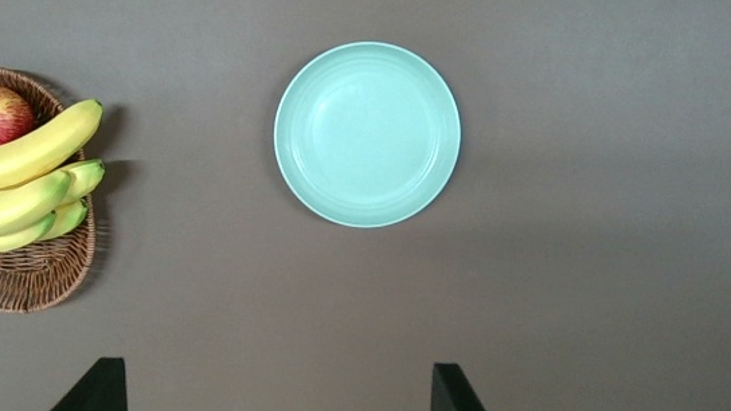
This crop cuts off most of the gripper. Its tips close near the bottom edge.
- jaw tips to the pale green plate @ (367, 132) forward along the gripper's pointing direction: 42.5 cm
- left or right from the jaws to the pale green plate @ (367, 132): right
